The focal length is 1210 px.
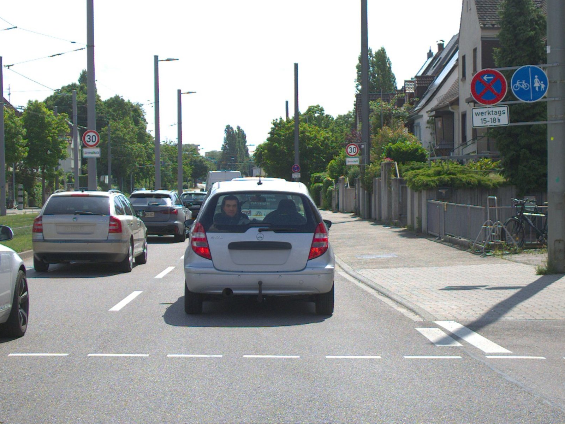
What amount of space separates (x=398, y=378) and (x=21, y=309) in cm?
384

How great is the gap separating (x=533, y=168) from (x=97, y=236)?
17492 mm

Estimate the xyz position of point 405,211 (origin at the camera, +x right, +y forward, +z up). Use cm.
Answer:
(452, 4457, 3)

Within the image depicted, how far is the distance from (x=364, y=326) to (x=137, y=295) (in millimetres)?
4542

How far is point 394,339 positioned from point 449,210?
2124 centimetres

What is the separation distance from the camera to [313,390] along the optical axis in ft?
30.0

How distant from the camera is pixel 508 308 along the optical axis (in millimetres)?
14819

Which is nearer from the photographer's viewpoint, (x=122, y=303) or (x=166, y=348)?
(x=166, y=348)

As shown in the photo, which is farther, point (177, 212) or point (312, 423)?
point (177, 212)

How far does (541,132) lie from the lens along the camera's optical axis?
34.8 metres

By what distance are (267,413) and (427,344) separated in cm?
376

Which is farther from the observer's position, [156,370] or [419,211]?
[419,211]

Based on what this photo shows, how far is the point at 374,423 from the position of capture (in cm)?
793

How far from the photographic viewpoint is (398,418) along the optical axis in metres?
8.16

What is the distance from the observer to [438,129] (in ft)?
232

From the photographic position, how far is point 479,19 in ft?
178

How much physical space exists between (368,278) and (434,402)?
11.6 m

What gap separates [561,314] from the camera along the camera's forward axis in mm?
14399

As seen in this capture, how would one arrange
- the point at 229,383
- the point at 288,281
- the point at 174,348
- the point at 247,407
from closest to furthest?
the point at 247,407 < the point at 229,383 < the point at 174,348 < the point at 288,281

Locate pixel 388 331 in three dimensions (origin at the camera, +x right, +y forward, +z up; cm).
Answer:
(112, 1275, -125)

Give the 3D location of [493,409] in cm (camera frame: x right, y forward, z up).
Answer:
(148, 850, -137)

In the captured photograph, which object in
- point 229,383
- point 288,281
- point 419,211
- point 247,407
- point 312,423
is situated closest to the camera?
point 312,423

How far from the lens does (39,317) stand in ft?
45.8
